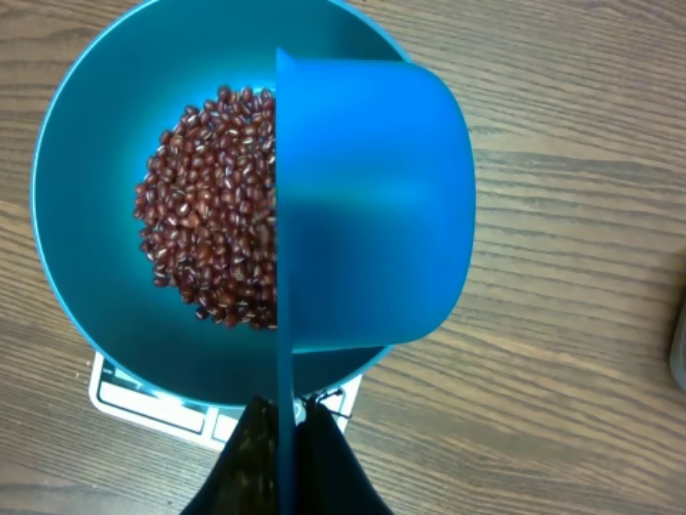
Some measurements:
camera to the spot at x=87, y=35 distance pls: 27.1 centimeters
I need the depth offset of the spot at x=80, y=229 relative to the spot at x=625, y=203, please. -8.7 centimeters
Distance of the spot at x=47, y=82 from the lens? 27.1 centimeters
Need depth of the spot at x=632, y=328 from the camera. 28.6 centimeters
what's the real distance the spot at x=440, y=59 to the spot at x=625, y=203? 13.6 centimeters
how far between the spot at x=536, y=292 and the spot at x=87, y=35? 31.4 centimeters
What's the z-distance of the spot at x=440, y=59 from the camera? 27.7 centimeters
